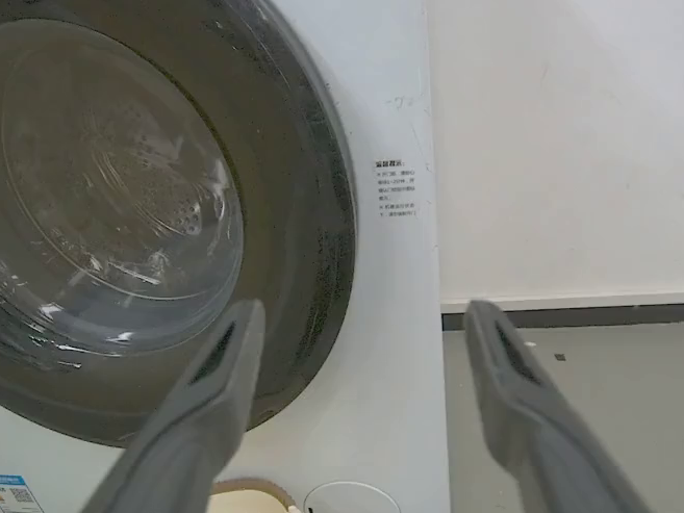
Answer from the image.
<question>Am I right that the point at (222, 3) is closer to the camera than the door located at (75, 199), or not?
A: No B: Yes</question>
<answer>B</answer>
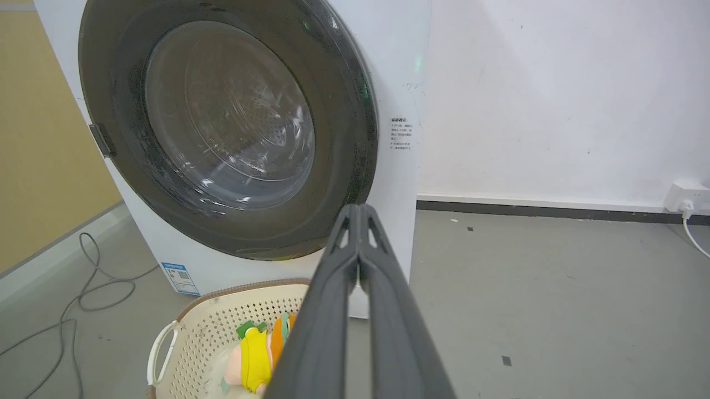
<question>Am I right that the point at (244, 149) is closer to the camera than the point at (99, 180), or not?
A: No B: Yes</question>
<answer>B</answer>
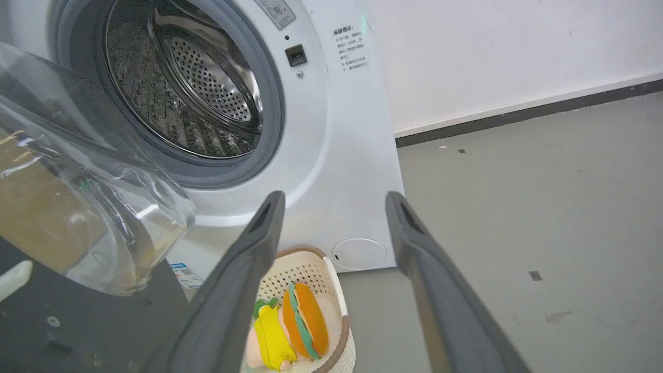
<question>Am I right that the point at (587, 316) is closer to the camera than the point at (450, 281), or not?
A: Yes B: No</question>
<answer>B</answer>
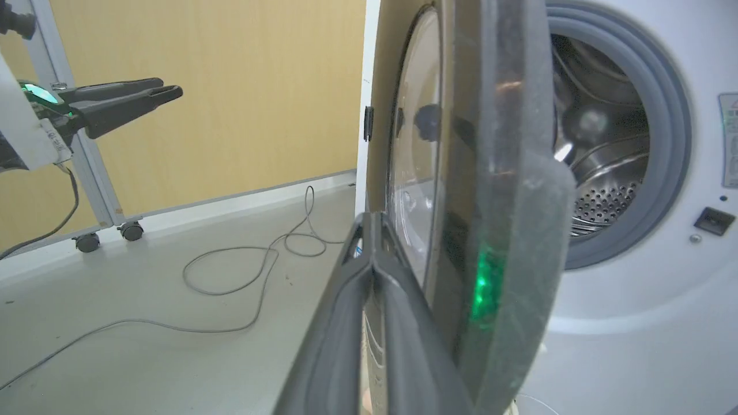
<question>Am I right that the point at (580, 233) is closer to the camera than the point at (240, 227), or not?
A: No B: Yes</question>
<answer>B</answer>
